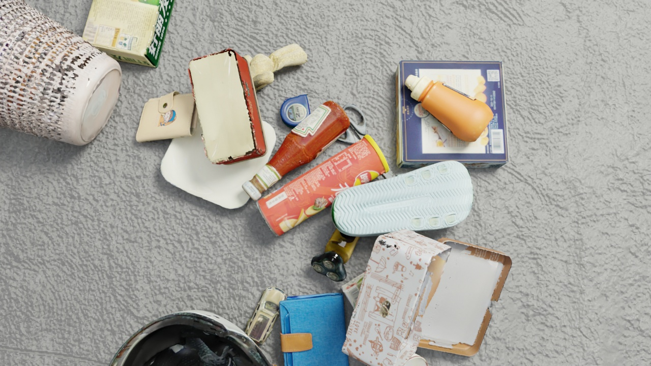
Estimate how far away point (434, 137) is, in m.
0.778
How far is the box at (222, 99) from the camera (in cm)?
72.8
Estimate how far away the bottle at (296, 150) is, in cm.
76.2
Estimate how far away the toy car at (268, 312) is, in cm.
75.3
